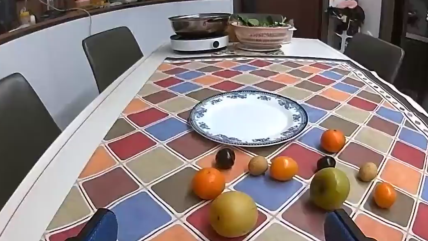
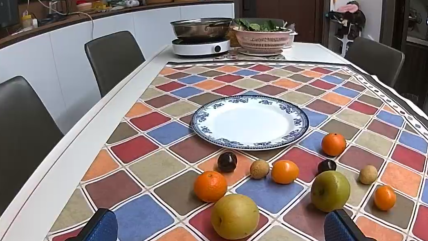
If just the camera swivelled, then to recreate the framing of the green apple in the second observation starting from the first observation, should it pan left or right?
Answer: right
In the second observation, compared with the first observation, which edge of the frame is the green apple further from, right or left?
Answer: right
